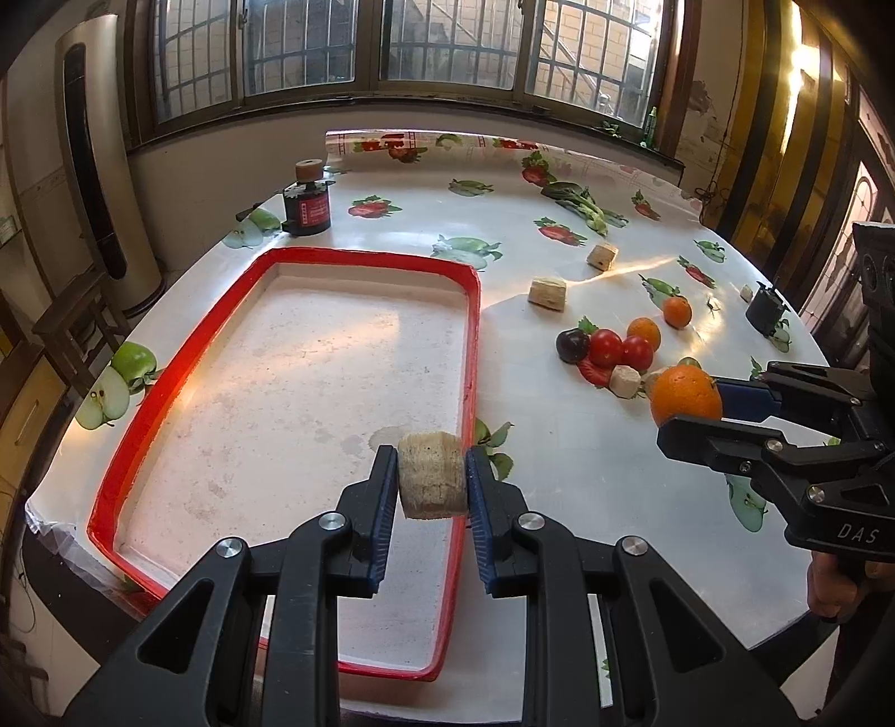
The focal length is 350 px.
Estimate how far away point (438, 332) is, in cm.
27.6
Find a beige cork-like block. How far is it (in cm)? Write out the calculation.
Location: (432, 474)
Opposite edges: (428, 432), (435, 519)
Size in pixels = √((435 − 428)² + (519 − 432)²) = 87 px
True size ≈ 2.9 cm
Depth = focal length × true size ÷ size in pixels = 350 × 2.9 ÷ 87 = 11.7 cm
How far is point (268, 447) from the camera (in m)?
0.194
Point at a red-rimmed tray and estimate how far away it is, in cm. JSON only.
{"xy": [141, 417], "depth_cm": 16.4}
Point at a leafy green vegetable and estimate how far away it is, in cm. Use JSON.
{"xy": [582, 204], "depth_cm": 50.4}
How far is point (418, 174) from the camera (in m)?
0.587
